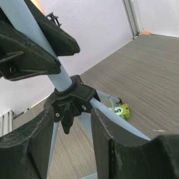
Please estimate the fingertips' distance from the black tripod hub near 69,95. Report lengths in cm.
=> 1.8
